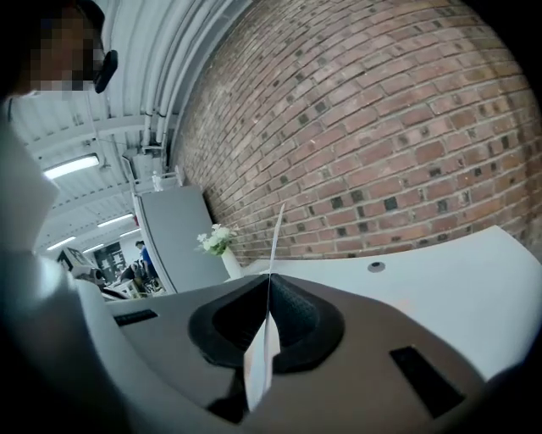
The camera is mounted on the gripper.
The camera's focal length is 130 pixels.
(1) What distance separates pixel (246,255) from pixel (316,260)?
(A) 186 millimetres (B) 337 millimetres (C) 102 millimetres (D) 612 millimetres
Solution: D
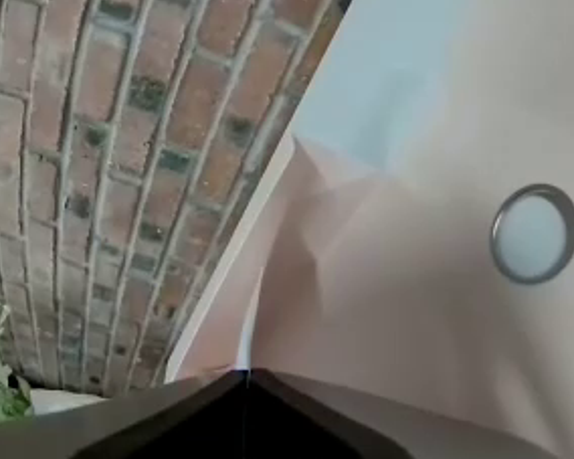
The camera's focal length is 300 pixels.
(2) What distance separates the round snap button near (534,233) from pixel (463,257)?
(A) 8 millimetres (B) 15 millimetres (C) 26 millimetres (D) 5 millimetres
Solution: C
